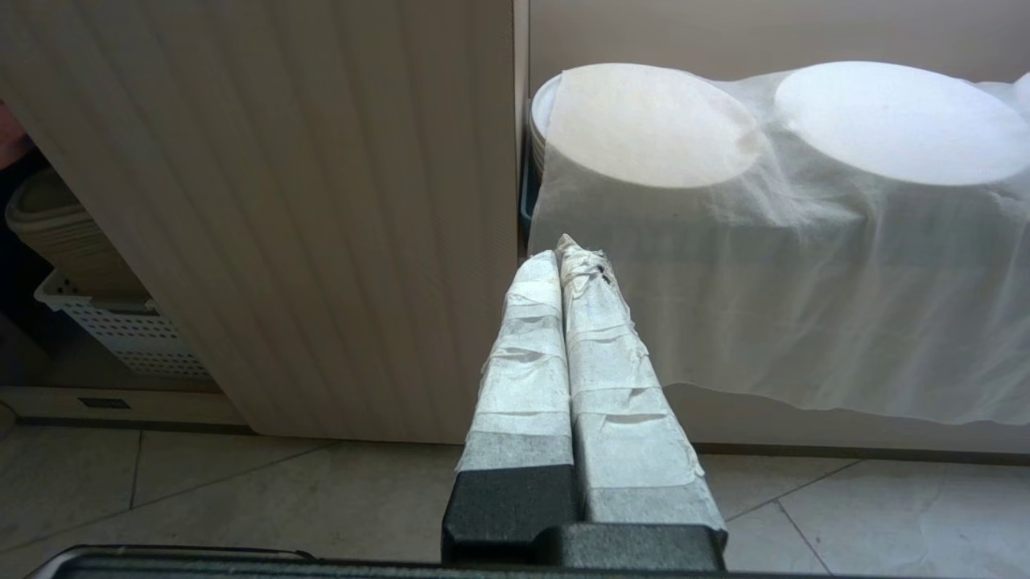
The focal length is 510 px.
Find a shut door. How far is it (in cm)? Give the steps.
Pixel: (306, 201)
Edges: (96, 221), (514, 221)
Span in pixels = 514 - 96 = 418 px
Physical span: about 39.5 cm
Depth = focal length * physical span / span in pixels = 510 * 39.5 / 418 = 48.2 cm
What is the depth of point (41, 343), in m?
0.821
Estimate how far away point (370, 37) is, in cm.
34.0
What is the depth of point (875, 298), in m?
0.502
